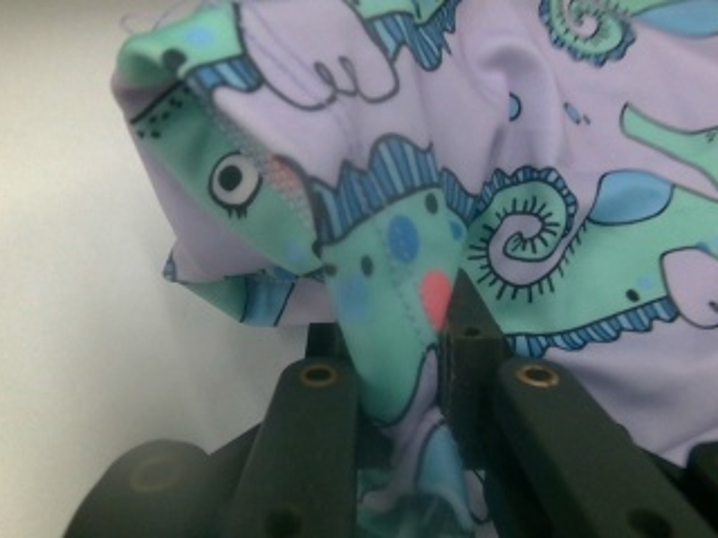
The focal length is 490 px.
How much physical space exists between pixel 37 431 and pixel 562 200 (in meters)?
0.131

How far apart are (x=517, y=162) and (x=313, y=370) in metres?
0.058

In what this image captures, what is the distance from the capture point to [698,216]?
124mm

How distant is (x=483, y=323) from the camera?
0.080 metres

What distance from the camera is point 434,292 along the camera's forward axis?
0.083m

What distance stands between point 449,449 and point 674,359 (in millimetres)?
56

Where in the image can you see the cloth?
(389, 303)

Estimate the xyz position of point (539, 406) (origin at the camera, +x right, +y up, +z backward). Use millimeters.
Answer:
(24, -19, -66)

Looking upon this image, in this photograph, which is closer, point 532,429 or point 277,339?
point 532,429

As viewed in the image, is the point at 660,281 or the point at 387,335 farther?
the point at 660,281

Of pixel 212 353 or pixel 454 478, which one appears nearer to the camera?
pixel 454 478

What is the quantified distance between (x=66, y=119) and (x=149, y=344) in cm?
8.5

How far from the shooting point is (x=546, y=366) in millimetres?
75

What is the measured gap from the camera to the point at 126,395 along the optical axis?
0.389 feet

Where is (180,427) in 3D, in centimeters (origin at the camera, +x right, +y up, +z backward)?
(-4.3, -3.8, -11.5)

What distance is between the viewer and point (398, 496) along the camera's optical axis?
0.079m

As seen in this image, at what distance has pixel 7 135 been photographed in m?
0.152

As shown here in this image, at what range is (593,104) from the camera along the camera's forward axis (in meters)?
0.134
